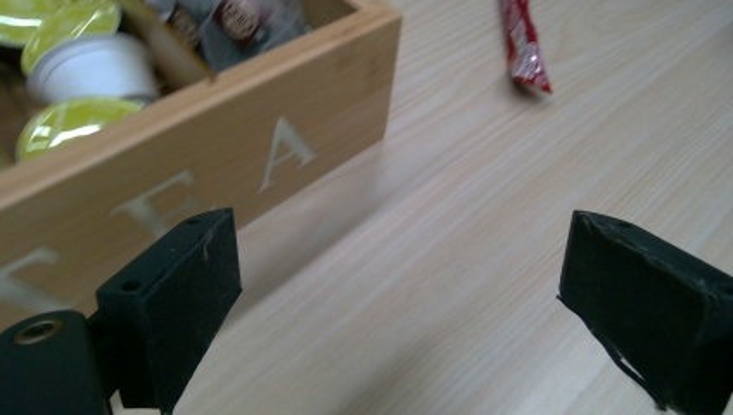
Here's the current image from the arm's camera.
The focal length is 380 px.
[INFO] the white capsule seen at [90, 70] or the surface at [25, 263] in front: the surface at [25, 263]
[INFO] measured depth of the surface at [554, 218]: 0.194 m
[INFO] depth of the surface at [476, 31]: 0.275 m
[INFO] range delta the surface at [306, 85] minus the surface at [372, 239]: -0.038 m
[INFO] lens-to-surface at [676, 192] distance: 0.208 m
